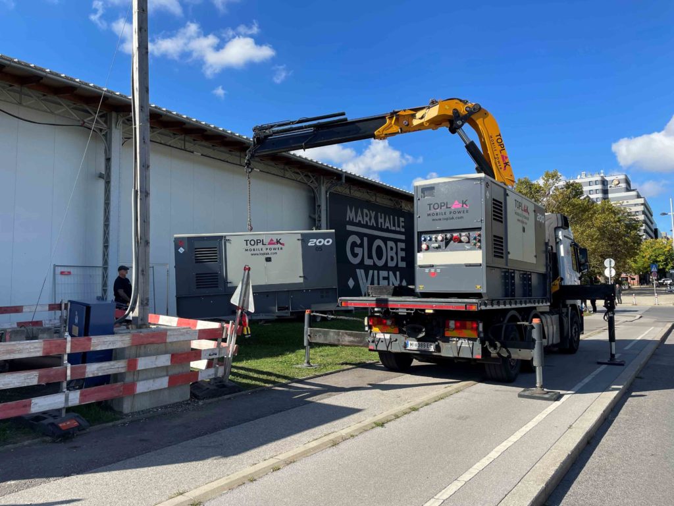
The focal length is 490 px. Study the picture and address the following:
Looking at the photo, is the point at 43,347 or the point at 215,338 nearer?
the point at 43,347

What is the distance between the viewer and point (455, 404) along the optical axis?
6.96m

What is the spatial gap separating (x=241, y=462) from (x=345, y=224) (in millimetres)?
19337

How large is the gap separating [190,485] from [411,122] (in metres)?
8.68

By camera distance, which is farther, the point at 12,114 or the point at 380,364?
the point at 12,114

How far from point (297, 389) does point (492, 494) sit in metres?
4.32

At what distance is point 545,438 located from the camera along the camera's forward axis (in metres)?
5.28

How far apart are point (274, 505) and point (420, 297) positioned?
5.71m

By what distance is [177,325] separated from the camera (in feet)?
28.0

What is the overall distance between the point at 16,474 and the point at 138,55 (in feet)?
19.3

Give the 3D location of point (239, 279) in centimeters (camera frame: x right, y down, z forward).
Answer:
(-276, 76, 1380)

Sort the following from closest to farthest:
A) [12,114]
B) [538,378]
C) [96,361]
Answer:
[96,361] → [538,378] → [12,114]

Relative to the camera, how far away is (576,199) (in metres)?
40.3

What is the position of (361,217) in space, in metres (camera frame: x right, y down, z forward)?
(1.26, -1.83, 24.80)

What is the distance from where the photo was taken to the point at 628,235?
53.0m

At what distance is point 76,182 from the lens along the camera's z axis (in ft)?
44.4

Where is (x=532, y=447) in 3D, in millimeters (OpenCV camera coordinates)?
(2006, 2000, 4992)

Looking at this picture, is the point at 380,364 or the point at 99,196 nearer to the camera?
the point at 380,364

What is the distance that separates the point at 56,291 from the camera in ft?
42.5

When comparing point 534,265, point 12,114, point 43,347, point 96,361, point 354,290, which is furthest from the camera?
point 354,290

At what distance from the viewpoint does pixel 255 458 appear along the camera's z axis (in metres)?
4.70

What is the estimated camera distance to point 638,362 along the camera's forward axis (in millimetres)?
10547

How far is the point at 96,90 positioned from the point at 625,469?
45.3 feet
